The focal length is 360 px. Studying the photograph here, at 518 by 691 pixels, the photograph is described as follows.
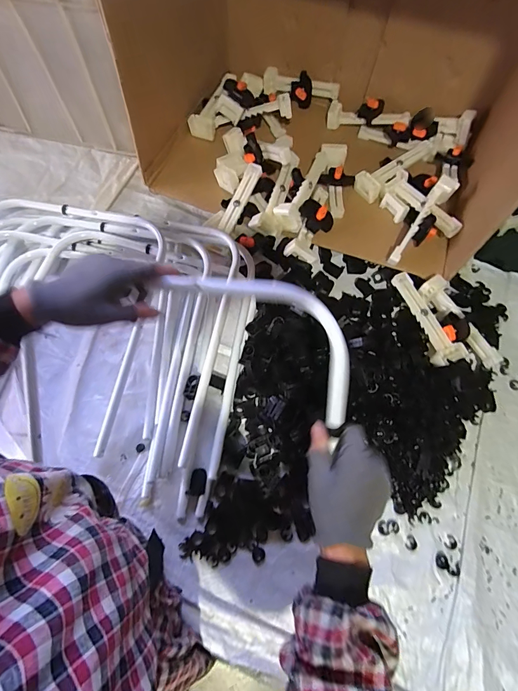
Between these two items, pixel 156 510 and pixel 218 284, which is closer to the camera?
pixel 218 284

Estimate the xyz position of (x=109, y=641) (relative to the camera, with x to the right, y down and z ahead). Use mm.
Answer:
(-86, 171, 207)

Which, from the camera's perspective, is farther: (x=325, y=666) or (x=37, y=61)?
(x=37, y=61)

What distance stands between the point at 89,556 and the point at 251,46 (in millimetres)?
1133

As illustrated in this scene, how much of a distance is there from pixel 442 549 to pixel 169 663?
1.427 ft

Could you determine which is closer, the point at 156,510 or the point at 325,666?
the point at 325,666

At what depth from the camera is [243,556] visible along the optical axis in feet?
1.837

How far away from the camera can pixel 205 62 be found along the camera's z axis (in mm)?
899

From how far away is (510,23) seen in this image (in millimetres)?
765

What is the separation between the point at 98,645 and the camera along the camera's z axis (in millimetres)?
199

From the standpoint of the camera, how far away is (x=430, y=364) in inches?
26.68

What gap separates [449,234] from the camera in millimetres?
741

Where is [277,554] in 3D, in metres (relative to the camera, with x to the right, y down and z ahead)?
(0.030, 0.331, 0.567)

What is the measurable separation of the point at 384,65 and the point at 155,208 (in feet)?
2.187

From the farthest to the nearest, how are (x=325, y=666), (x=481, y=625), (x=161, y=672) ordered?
1. (x=481, y=625)
2. (x=161, y=672)
3. (x=325, y=666)

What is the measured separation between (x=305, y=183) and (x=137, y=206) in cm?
38.3

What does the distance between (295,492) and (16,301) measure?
1.565ft

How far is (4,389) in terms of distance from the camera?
644 millimetres

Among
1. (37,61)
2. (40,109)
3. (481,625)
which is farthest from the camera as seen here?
(40,109)

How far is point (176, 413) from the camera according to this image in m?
0.616

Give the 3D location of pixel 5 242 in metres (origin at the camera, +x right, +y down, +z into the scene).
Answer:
(-0.501, -0.204, 0.706)

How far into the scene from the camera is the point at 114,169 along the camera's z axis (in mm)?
867

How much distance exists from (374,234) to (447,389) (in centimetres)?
38.4
